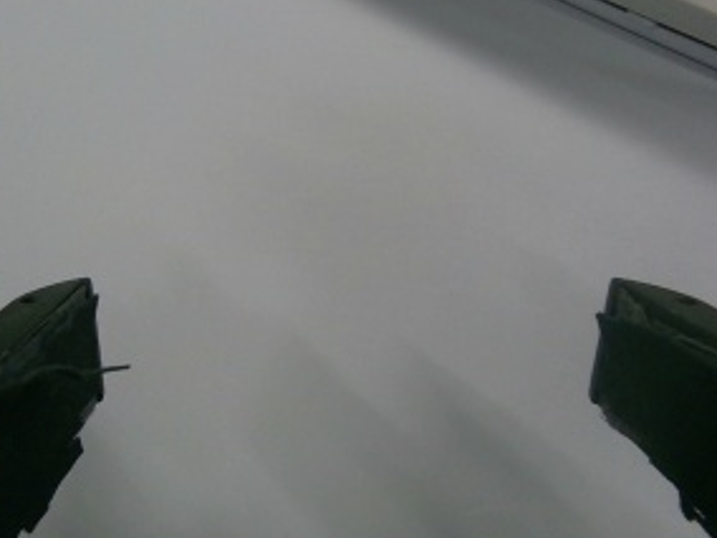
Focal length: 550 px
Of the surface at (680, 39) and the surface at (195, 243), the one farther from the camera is the surface at (680, 39).
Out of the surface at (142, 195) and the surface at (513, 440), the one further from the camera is the surface at (142, 195).
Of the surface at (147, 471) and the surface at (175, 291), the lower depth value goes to the surface at (147, 471).
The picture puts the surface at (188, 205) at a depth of 160 mm.
